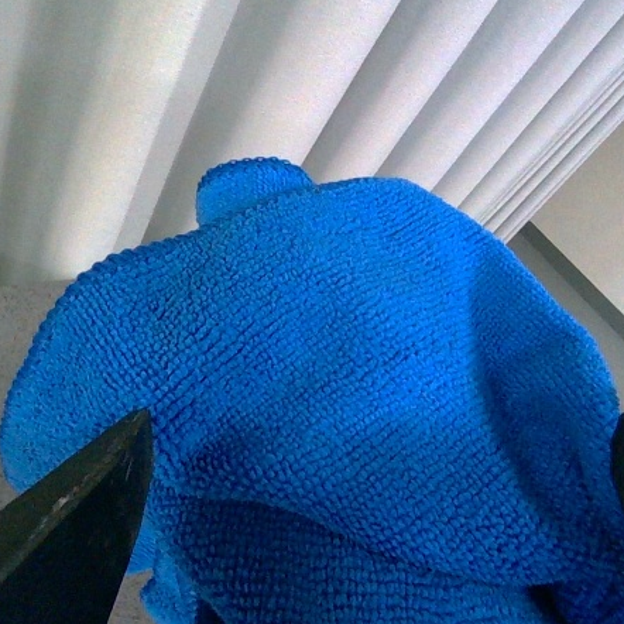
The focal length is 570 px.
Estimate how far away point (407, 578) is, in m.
0.102
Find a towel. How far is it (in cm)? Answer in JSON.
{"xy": [342, 377], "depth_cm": 11.5}
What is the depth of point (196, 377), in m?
0.109
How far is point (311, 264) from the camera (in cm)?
12.5
